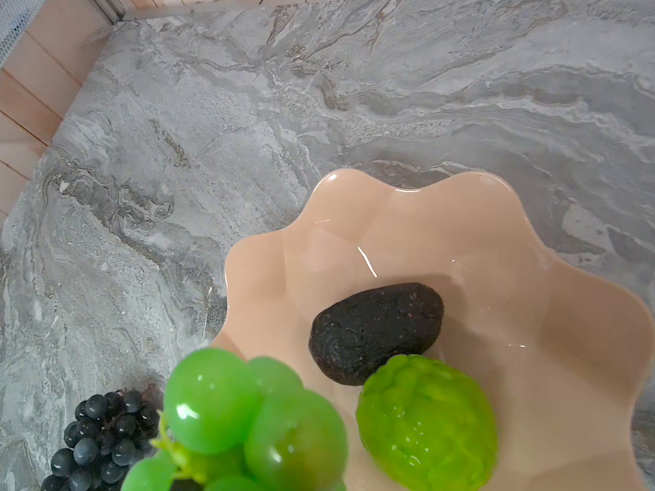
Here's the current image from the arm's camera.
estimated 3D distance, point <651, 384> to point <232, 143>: 38 cm
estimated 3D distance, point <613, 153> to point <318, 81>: 25 cm
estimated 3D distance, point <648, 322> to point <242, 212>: 30 cm
